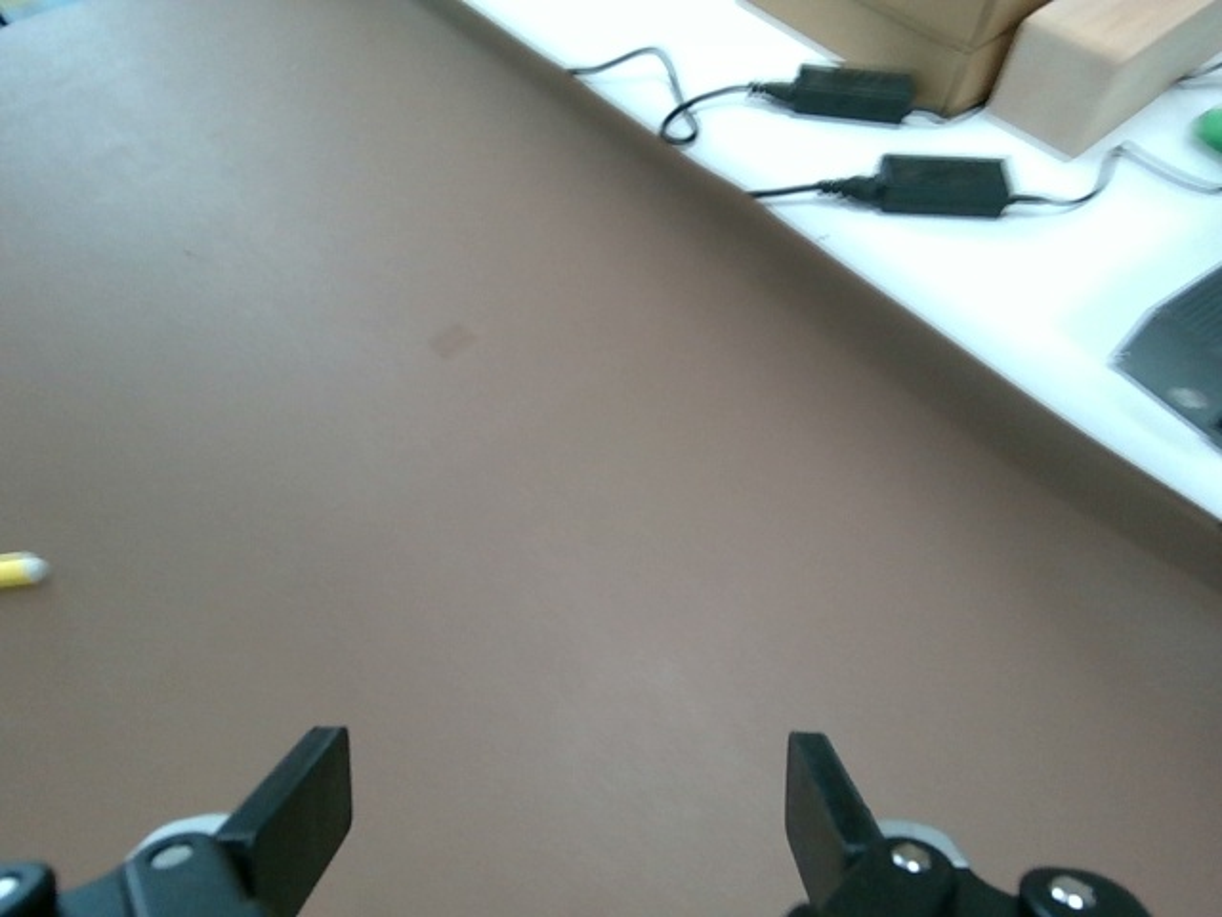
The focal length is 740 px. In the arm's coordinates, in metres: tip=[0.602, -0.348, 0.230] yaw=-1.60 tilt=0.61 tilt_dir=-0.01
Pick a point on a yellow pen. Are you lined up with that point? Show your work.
Yellow pen: at (23, 568)
Spot straight below the gripper: (607, 828)
Offset right in the image ≈ -0.353 m
Offset up in the image ≈ 0.147 m
Image right, in the arm's axes = (cos(yaw), sin(yaw)) = (cos(-1.60), sin(-1.60)) = (-0.029, -1.000)
Image up, in the arm's axes = (-sin(yaw), cos(yaw)) = (1.000, -0.029)
Move = offset right × image right + offset up × image up = -0.353 × (-0.029, -1.000) + 0.147 × (1.000, -0.029) = (0.157, 0.349) m
New position = tip + move = (0.602, -0.348) + (0.157, 0.349) = (0.759, 0.001) m
Length of the move = √(0.157² + 0.349²) = 0.383 m
Lined up (within 0.02 m)? 0.383 ≥ 0.02, so no
